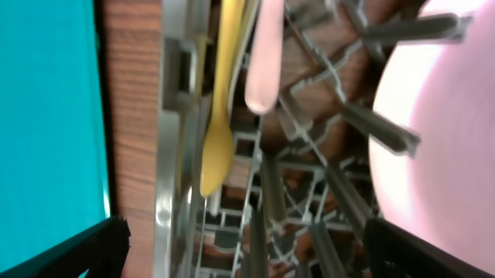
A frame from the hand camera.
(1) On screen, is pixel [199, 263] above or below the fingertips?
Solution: below
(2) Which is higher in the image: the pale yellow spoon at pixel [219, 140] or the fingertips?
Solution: the pale yellow spoon at pixel [219, 140]
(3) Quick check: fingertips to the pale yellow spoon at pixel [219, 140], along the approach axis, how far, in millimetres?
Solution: 72 millimetres
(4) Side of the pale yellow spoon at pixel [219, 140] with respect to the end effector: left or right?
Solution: left
